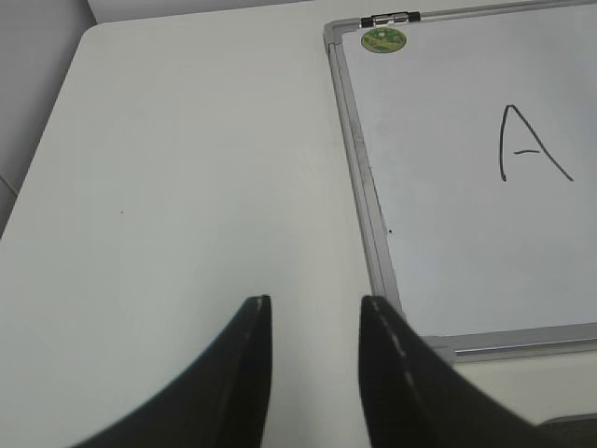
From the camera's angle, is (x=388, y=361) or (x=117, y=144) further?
(x=117, y=144)

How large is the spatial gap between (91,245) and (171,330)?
12.5 cm

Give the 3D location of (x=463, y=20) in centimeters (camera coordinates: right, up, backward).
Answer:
(21.2, 24.3, -59.6)

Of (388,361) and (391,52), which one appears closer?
(388,361)

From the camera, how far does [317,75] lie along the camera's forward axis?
0.556 m

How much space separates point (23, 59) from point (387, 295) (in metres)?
0.500

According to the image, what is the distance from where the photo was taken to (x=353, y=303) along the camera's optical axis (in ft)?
1.214

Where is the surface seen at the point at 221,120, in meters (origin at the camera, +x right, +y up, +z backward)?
(-0.087, 0.100, -0.521)

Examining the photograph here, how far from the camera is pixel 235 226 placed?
1.406 feet

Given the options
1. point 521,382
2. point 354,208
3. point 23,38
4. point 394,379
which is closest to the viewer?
point 394,379

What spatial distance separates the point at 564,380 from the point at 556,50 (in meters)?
0.391

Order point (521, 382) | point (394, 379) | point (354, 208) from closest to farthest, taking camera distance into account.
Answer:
point (394, 379), point (521, 382), point (354, 208)

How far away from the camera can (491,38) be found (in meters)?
0.565

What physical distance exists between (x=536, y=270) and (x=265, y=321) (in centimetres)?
33.1

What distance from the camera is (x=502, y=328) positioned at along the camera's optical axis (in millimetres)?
346

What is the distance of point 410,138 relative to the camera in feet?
1.557

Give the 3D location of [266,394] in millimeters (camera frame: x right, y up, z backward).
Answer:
(-8, -45, -112)

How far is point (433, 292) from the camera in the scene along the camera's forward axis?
1.207 ft

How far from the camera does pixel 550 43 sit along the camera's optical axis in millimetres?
550

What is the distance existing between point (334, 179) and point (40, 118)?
38.1cm

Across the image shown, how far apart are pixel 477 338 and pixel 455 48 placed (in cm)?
36.9

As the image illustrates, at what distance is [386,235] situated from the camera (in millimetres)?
405
